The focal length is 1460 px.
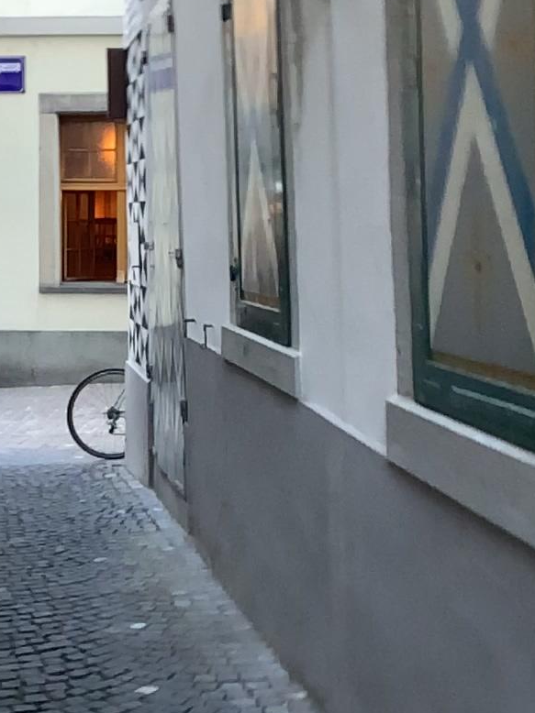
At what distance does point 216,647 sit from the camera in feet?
16.6

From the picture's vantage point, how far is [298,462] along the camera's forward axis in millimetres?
4648

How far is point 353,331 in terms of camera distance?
403cm

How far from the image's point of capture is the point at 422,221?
337 centimetres

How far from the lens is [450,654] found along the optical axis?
3.28 metres

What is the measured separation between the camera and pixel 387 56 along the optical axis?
3550 millimetres
